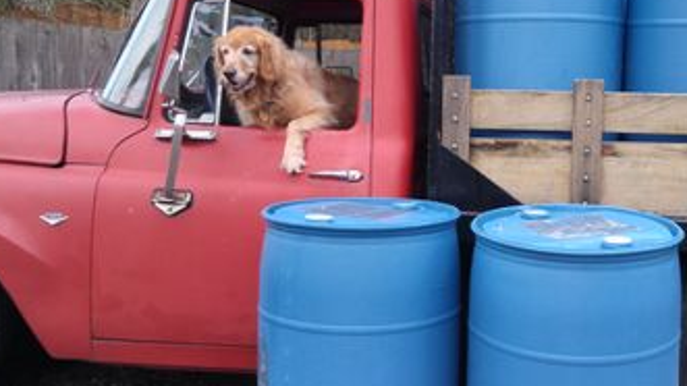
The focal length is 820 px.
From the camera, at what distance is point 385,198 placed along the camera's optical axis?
3.09 m

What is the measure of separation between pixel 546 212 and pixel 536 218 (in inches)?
2.4

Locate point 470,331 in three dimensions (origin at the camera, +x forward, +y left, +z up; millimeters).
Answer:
(2673, -416, -451)

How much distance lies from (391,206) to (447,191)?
0.28 meters

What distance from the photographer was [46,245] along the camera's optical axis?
3.50 metres

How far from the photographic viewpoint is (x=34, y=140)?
3598 mm

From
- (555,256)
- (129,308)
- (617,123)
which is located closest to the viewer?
(555,256)

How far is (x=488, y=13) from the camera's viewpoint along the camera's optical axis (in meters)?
3.13

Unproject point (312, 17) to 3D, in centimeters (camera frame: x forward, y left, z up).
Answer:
(416, 15, 88)

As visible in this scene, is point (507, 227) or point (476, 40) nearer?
point (507, 227)

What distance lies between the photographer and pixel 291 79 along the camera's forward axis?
11.4 feet

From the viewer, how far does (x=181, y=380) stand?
4.33 m

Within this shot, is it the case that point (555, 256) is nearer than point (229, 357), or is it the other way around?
point (555, 256)

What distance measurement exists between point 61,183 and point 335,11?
148cm

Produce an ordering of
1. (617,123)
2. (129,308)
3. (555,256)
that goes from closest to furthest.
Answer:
(555,256), (617,123), (129,308)

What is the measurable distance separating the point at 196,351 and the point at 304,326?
963 mm

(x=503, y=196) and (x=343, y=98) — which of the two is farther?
(x=343, y=98)

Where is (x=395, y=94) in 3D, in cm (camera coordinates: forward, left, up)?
(330, -21, 40)

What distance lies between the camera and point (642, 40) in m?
3.14

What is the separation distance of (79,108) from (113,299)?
2.70 ft

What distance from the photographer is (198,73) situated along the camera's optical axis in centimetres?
349

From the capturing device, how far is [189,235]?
3361mm

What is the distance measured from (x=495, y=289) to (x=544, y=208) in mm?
424
